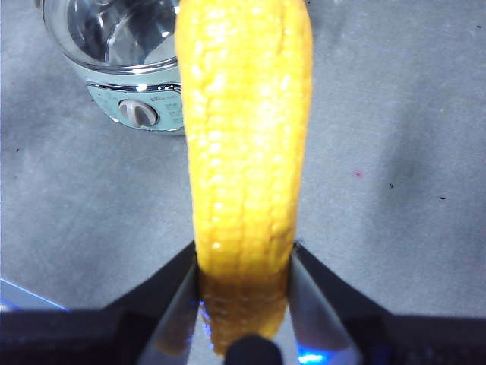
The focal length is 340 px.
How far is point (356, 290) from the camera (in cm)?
8.6
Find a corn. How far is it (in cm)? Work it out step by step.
Pixel: (245, 128)
Endpoints: (190, 179), (301, 179)
Span in the image = 301 - 190 = 111 px
Physical span: about 3.2 cm
Distance = focal length * physical span / span in the image = 340 * 3.2 / 111 = 9.8 cm
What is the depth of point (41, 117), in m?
0.484
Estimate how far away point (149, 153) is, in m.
0.441
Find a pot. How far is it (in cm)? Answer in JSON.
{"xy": [122, 94], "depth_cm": 34.6}
